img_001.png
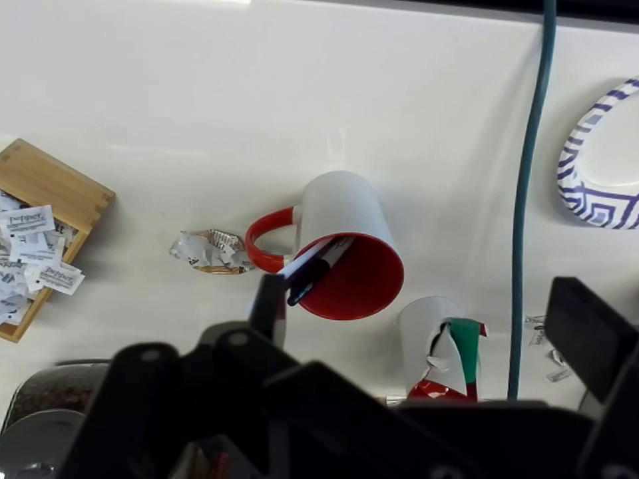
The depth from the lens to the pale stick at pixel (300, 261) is 0.370 m.
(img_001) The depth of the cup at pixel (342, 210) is 0.383 m.
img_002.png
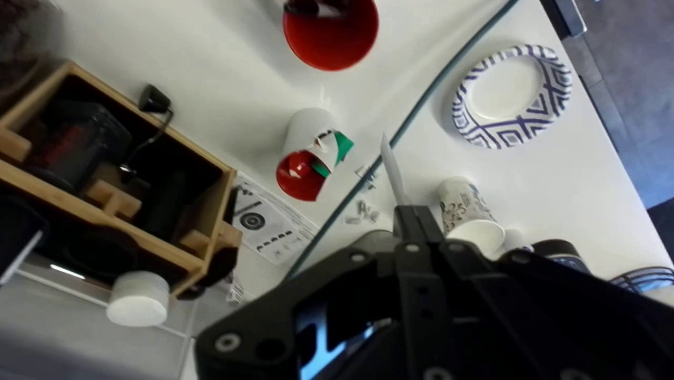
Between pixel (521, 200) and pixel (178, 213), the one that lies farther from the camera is pixel (521, 200).
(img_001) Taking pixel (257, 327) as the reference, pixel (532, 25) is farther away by 0.250 m.
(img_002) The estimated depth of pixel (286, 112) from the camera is 0.544 m.
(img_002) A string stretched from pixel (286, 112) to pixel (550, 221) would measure 0.524 m.
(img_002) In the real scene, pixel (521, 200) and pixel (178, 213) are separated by 0.558 m, point to point.
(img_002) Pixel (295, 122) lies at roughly 0.524 m from the camera.
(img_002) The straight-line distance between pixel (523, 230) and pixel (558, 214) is 0.066 m.
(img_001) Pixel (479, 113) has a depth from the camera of 0.416 m.
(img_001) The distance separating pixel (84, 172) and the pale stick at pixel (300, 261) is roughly 0.227 m.
